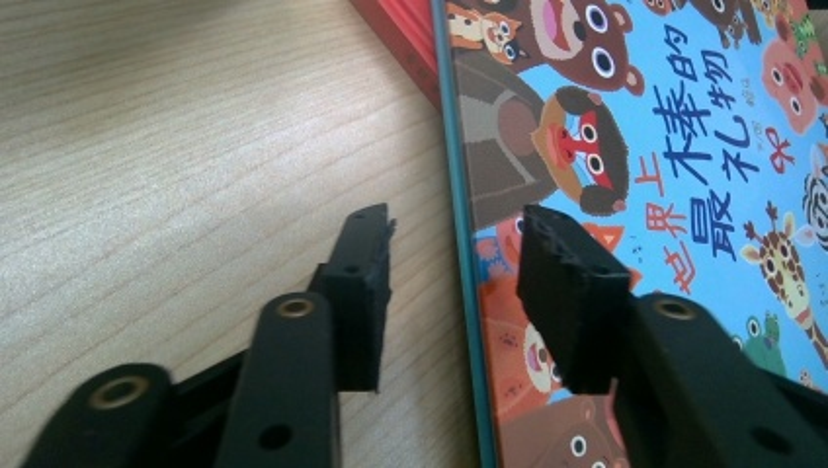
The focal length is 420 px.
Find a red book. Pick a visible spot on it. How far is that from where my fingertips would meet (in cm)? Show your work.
Where the fingertips would meet: pixel (452, 258), depth: about 11.2 cm
Red book: pixel (399, 43), depth: about 13.3 cm
Ahead = object depth - fingertip depth = 13.3 - 11.2 = 2.1 cm
Right of the fingertips: about -1.5 cm
Down from the fingertips: about -6.6 cm
Total distance = sqrt(ahead^2 + right^2 + down^2) = sqrt(2.1^2 + (-1.5)^2 + (-6.6)^2) = 7.1 cm
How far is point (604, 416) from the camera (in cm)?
11.4
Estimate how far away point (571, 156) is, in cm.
13.6
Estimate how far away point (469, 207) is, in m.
0.11
